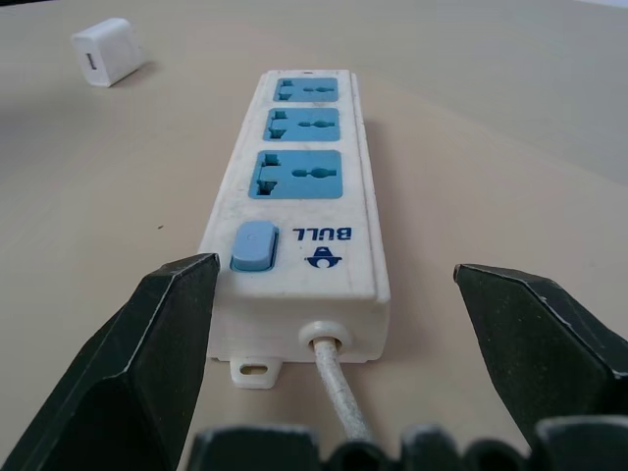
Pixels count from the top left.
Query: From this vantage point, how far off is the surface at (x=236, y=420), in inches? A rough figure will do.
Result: Approximately 4 in.
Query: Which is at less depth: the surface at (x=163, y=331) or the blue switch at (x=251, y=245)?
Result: The closer one is the surface at (x=163, y=331).
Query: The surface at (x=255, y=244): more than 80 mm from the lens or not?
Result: yes
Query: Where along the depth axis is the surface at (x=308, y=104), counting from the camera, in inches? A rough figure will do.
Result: Somewhere near 7 in.
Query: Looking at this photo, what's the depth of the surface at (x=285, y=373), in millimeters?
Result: 123 mm from the camera.
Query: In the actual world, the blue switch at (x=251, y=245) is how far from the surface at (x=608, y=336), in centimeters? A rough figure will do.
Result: About 8 cm.
